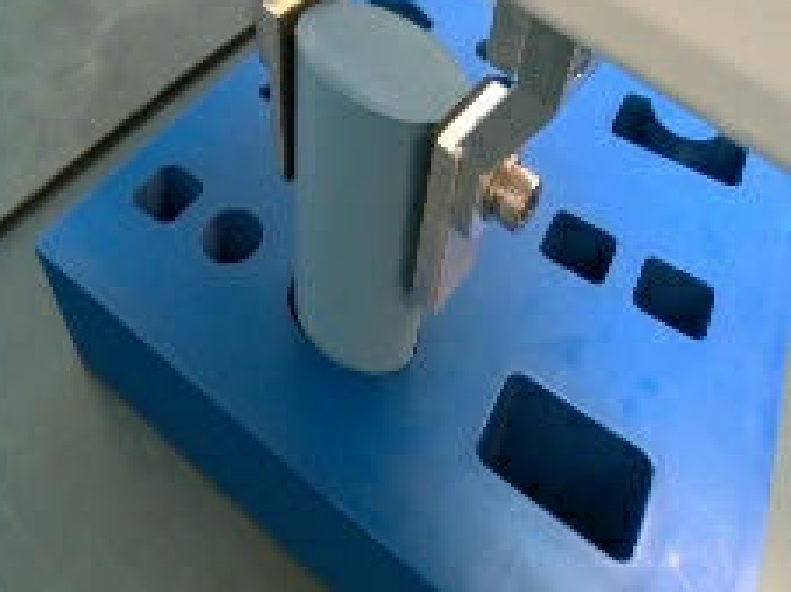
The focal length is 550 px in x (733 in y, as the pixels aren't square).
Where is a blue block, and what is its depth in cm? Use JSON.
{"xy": [628, 562], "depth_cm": 13.7}
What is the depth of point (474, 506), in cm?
14.5
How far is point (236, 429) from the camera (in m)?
0.163
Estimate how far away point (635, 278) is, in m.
0.187
